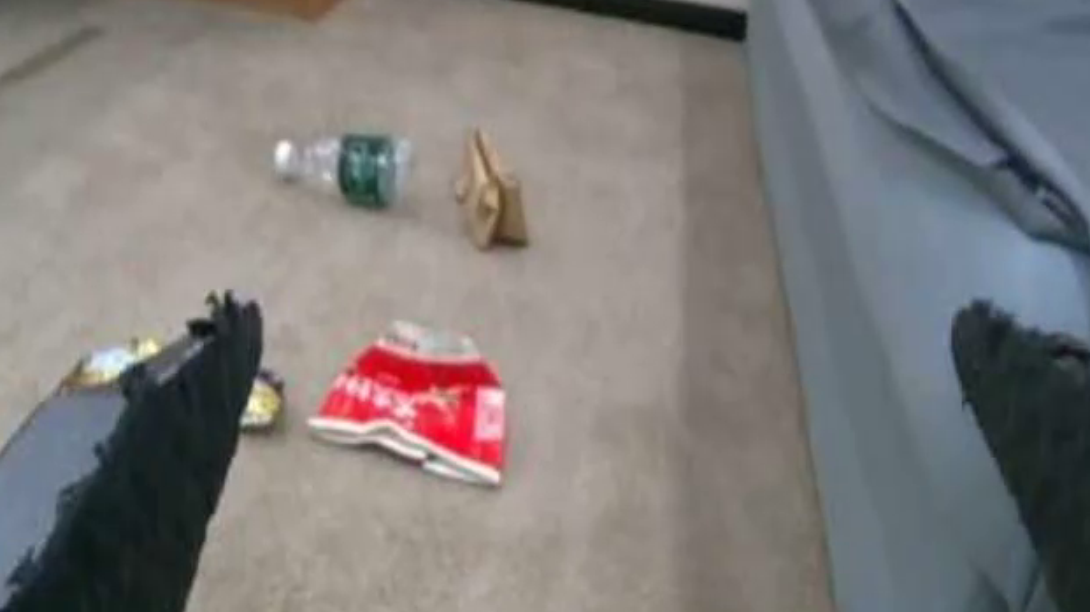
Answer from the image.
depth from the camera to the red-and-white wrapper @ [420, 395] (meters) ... 0.75
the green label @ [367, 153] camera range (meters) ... 1.03
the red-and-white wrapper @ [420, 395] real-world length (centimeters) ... 15
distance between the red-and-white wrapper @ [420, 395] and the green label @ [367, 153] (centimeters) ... 36
